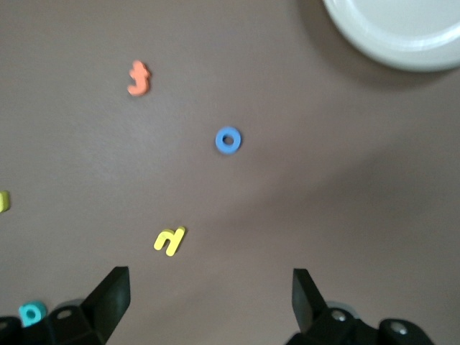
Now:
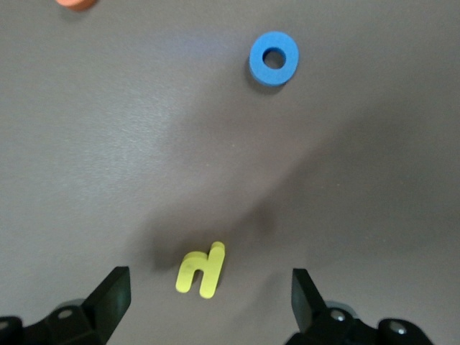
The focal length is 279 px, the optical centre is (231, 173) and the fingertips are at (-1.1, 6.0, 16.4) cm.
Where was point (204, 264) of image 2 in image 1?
[171, 236]
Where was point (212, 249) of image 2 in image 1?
[177, 229]
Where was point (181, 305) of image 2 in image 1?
[154, 257]
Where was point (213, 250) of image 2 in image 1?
[178, 230]
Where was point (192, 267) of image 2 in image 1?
[164, 236]
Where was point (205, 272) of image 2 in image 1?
[171, 241]
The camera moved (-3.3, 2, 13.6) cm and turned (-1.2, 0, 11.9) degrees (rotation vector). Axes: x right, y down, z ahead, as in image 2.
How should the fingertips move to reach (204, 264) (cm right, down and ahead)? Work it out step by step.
Match in image 1: (171, 236)
Lens distortion: small
Without the rotation = (171, 236) rotated by (1.2, 0, -11.9) degrees = (185, 241)
Shift in y = 241 - 264 = -23 px
Pixels from centre = 241 - 173 = 68 px
Depth = (focal length × move down - pixels from centre × move ahead) / shift = (279 × 2 - 68 × 13.6) / (-23) = (558 - 924.8) / (-23) = -366.8 / (-23) = 15.9 cm
Right of the camera = (x - centre x) × depth / focal length = (204 - 231) × 15.9 / 279 = -1.5 cm
Down from the camera = (y - centre y) × depth / focal length = (264 - 173) × 15.9 / 279 = 5.2 cm
Offset = (right, down, depth) - fingertips = (-1.5, 5.2, 15.9) - (-1.1, 6.0, 16.4) = (-0.4, -0.8, -0.5) cm
If I closed now, would that point be between the fingertips? yes
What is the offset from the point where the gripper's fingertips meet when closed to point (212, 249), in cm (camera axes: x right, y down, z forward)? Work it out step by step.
Match in image 1: (177, 229)
Lens distortion: small
Without the rotation = (177, 229) rotated by (1.2, 0, -11.9) degrees = (189, 233)
Shift in x = 189 - 212 = -23 px
Pixels from centre = 189 - 231 = -42 px
Depth = (focal length × move right - pixels from centre × move ahead) / shift = (279 × (-3.3) - (-42) × 13.6) / (-23) = (-920.7 - (-571.2)) / (-23) = -349.5 / (-23) = 15.2 cm
Right of the camera = (x - centre x) × depth / focal length = (212 - 231) × 15.2 / 279 = -1.0 cm
Down from the camera = (y - centre y) × depth / focal length = (249 - 173) × 15.2 / 279 = 4.1 cm
Offset = (right, down, depth) - fingertips = (-1.0, 4.1, 15.2) - (-1.1, 6.0, 16.4) = (0.1, -1.9, -1.2) cm
If I closed now, would that point be between the fingertips? no
